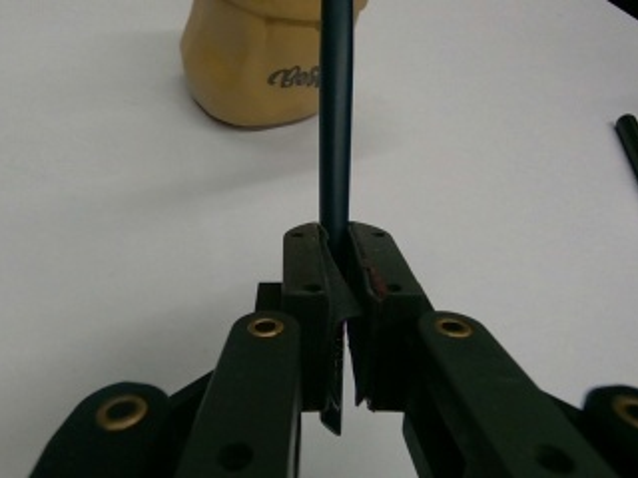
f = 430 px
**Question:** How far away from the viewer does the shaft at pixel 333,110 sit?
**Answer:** about 8.5 cm

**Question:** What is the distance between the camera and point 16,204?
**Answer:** about 15.8 cm

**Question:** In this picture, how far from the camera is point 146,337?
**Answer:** about 14.3 cm

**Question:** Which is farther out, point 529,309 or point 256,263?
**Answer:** point 529,309

